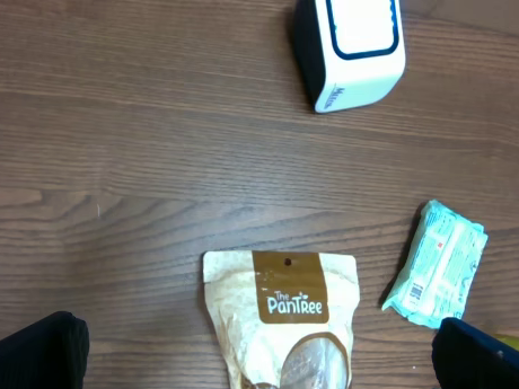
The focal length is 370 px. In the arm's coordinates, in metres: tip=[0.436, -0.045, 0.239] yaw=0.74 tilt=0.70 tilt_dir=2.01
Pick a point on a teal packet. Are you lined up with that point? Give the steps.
Teal packet: at (430, 291)
Where the gripper would land if lowered straight down: (187, 295)
Offset right in the image ≈ 0.233 m
Offset up in the image ≈ 0.005 m
Image right, in the arm's axes = (cos(yaw), sin(yaw)) = (cos(0.74), sin(0.74)) = (0.738, 0.674)
Image up, in the arm's axes = (-sin(yaw), cos(yaw)) = (-0.674, 0.738)
Move = offset right × image right + offset up × image up = 0.233 × (0.738, 0.674) + 0.005 × (-0.674, 0.738) = (0.169, 0.161) m
New position = tip + move = (0.436, -0.045) + (0.169, 0.161) = (0.605, 0.116) m
Distance to move = √(0.169² + 0.161²) = 0.233 m
Lined up (within 0.02 m)? 0.233 ≥ 0.02, so no
